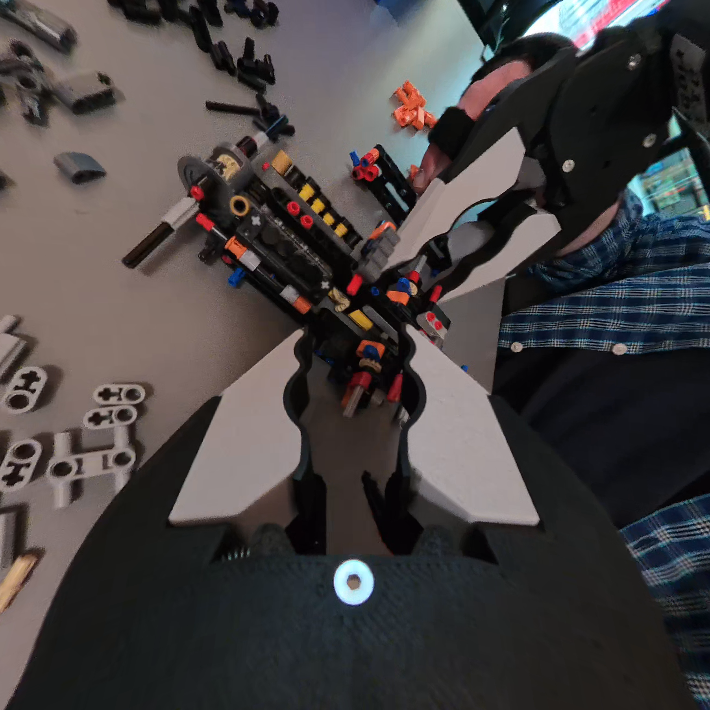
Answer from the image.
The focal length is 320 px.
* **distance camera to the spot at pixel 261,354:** 16.3 centimeters
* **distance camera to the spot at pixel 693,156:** 48.3 centimeters
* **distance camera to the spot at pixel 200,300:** 15.0 centimeters
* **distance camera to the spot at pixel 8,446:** 10.3 centimeters
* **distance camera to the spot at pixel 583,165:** 17.3 centimeters
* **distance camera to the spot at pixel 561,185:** 18.1 centimeters
